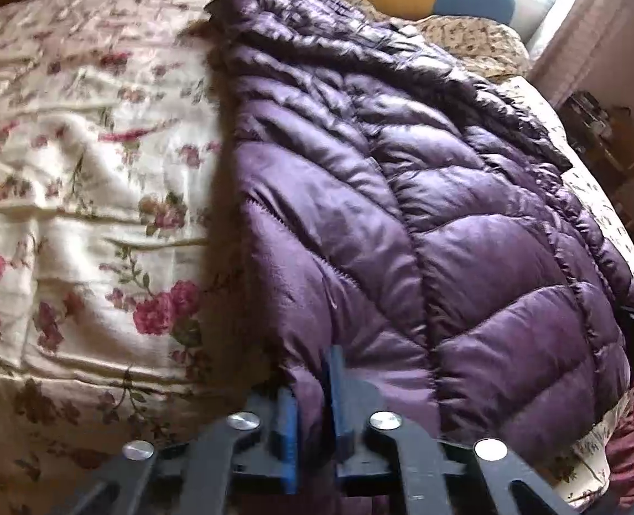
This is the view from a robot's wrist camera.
Give me the range from the camera to the surface at x=72, y=468. (Unit: inches) -> 3.1
Compare the surface at x=405, y=183 with the surface at x=341, y=25: which one is closer to the camera? -> surface at x=405, y=183
Along the viewing direction, how far away is the surface at x=177, y=360 in inches? -> 4.5
Now find how far the surface at x=195, y=154 is from the surface at x=177, y=360. (Unit: inches) -> 4.4
Give me the depth of the surface at x=133, y=41. (Unit: inches) -> 9.5
Work out how far the surface at x=341, y=25 is from the surface at x=133, y=41. (Unit: inches) -> 9.0
Next, the distance between the surface at x=100, y=78 and the surface at x=405, y=183. (Unit: inches) -> 9.2
At what distance from the camera does the surface at x=100, y=78 appear in inches? -> 7.6
